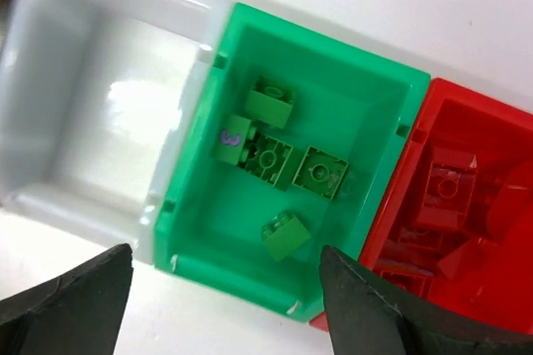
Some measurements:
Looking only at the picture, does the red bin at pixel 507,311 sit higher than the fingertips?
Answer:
No
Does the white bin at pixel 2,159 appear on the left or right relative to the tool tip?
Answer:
Left
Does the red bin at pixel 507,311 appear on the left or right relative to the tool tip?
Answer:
Right
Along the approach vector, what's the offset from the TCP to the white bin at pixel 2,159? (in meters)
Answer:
Approximately 0.10 meters
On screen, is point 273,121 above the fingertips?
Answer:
Yes
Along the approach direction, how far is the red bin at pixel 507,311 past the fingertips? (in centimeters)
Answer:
Approximately 3 centimeters
